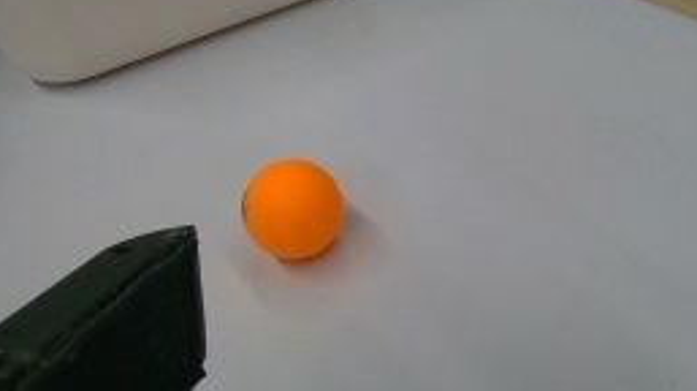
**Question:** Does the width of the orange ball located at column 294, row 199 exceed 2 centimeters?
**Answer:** Yes

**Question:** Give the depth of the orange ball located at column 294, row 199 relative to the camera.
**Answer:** 22.0 centimeters

